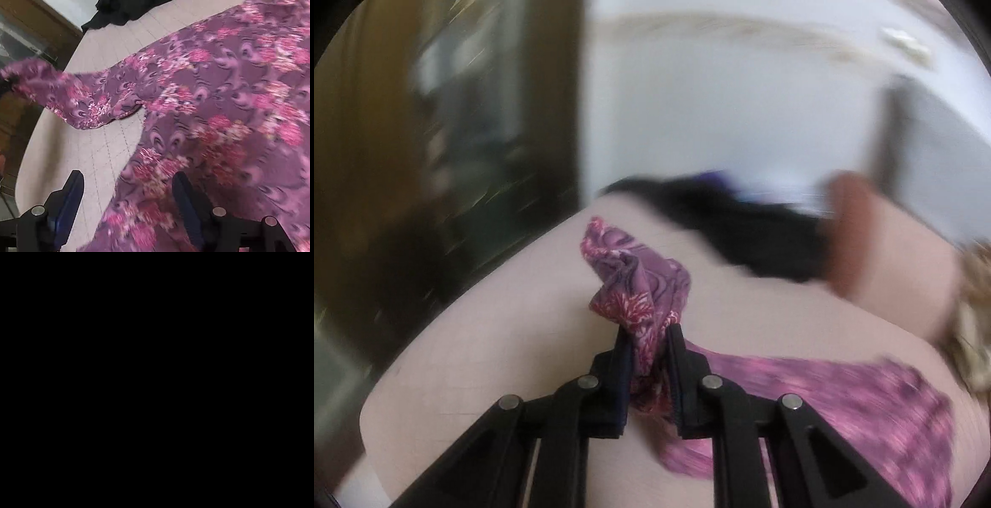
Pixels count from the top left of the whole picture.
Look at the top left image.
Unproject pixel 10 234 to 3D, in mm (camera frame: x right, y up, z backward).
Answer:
(-57, -46, -49)

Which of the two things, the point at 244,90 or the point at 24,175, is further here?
the point at 24,175

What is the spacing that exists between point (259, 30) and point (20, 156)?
1.096m

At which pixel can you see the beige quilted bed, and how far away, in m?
(106,155), 0.285 m

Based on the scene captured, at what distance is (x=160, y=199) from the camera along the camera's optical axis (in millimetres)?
195

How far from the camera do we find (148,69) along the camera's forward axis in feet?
0.991

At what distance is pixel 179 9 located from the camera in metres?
0.385

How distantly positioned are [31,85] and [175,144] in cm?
29.2

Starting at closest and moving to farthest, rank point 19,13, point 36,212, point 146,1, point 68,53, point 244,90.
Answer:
point 36,212, point 244,90, point 146,1, point 19,13, point 68,53

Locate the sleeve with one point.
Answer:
(69, 100)

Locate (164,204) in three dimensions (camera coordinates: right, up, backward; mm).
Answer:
(12, -82, -182)

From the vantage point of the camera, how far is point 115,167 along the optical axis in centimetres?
26.2

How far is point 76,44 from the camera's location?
1.001 meters

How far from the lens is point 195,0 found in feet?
1.226

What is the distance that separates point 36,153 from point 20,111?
1.665 feet

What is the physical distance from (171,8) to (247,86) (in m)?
0.326

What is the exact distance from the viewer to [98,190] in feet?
0.844

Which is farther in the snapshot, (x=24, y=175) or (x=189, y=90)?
(x=24, y=175)

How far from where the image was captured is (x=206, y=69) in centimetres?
24.5
